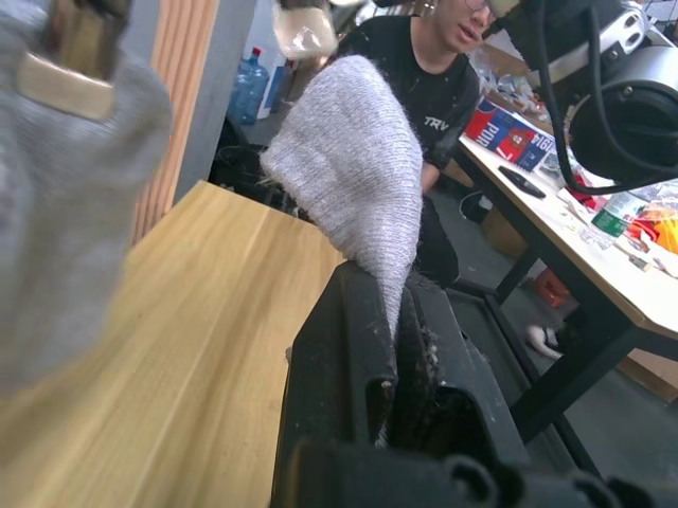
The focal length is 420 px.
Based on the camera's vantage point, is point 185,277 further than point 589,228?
No

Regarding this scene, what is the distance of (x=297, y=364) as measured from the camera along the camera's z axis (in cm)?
6.6

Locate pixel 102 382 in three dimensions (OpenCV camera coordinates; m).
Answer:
(-0.181, 0.103, 0.321)

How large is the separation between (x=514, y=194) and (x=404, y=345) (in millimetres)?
1108

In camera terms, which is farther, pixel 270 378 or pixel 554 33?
pixel 270 378

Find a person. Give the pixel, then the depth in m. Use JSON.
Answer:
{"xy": [428, 80], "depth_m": 1.018}

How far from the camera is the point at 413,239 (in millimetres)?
82

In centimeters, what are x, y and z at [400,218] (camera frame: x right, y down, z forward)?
(1.3, -0.6, 8.2)

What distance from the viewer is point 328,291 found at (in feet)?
0.251

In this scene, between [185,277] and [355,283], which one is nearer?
[355,283]

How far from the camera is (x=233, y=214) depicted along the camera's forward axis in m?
0.601

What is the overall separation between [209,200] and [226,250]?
0.126m

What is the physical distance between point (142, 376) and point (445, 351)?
333 mm

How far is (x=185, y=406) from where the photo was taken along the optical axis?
32.4cm

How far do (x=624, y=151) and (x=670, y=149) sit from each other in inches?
0.96

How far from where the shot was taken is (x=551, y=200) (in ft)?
3.721

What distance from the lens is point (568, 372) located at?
0.804 m

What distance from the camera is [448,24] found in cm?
87.3
